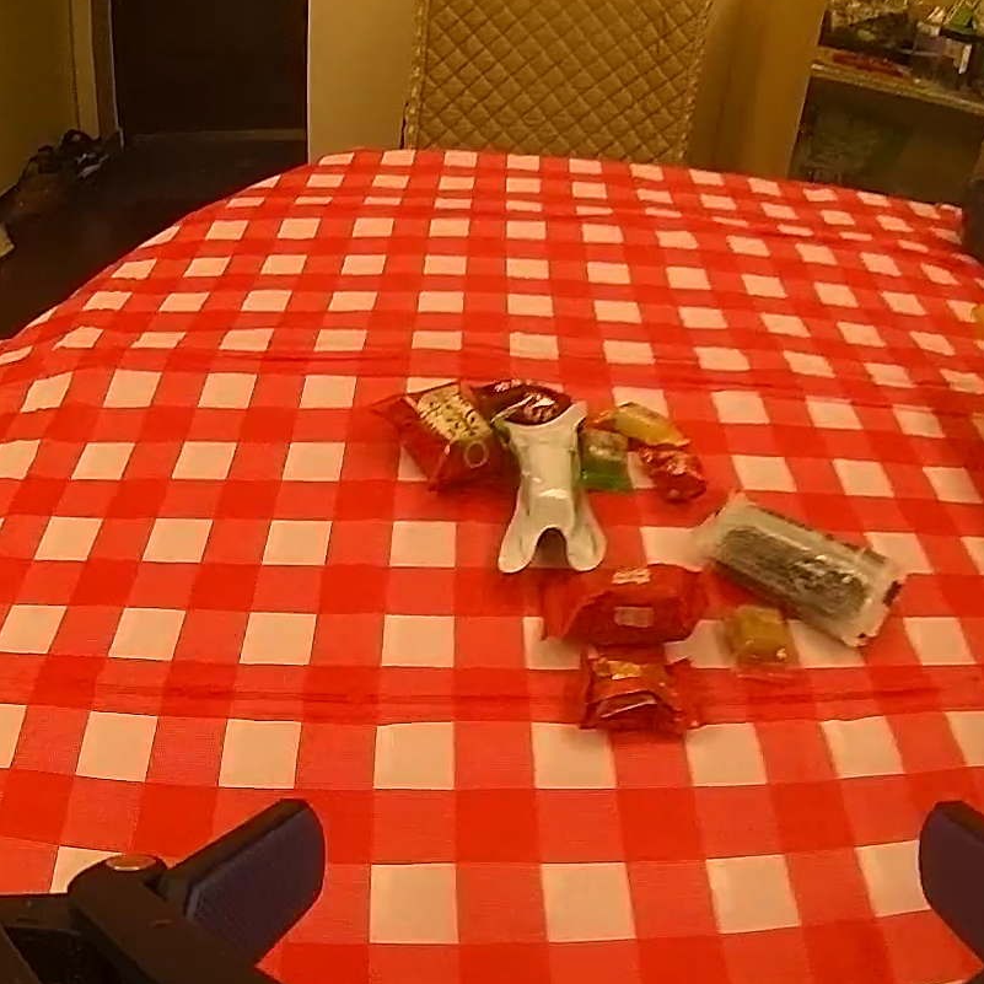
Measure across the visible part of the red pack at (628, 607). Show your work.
Real size: about 6.4 cm
Endpoints: (544, 618), (706, 598)
Size in the image = sqrt((706 - 544)^2 + (618 - 598)^2) = 163 px
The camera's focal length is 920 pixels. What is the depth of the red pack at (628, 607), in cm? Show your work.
Depth = focal length * real size / size in the image = 920 * 6.4 / 163 = 36.1 cm
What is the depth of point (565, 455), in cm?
40.5
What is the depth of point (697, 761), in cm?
32.5
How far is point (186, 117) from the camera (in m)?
2.67
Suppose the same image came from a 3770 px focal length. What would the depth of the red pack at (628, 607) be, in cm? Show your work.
Depth = focal length * real size / size in the image = 3770 * 6.4 / 163 = 148.0 cm
